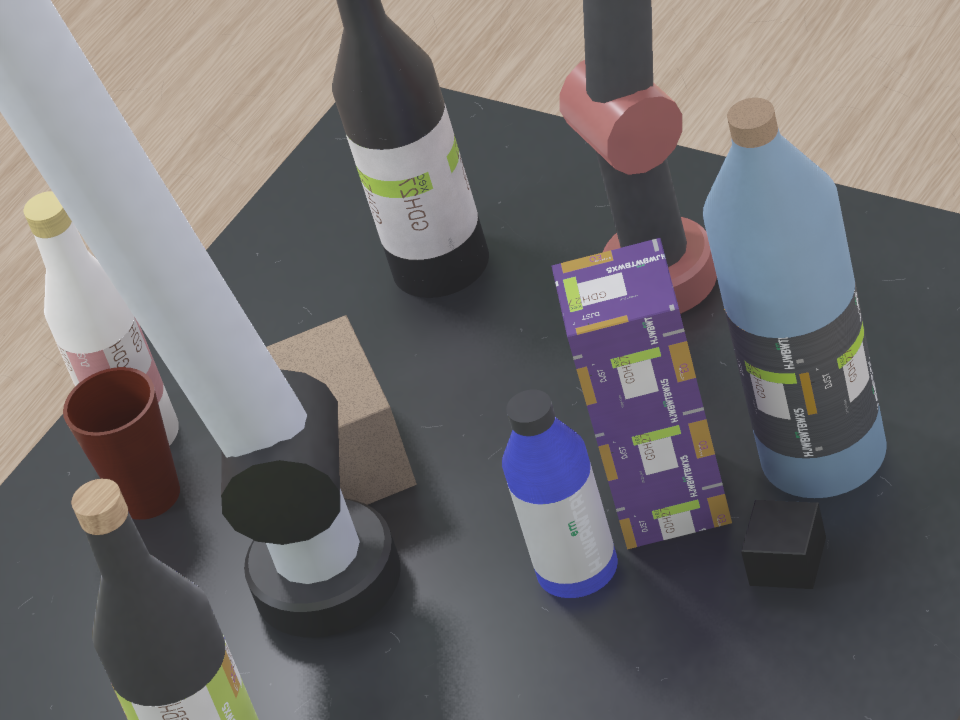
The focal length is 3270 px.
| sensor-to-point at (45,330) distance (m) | 3.53 |
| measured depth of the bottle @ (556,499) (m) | 2.15 |
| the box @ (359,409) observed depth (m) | 2.28 |
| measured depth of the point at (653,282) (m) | 2.12 |
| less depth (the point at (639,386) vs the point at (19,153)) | point at (639,386) |
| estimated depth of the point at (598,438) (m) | 2.16 |
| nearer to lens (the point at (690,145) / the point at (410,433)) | point at (410,433) |
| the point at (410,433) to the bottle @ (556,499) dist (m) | 0.24 |
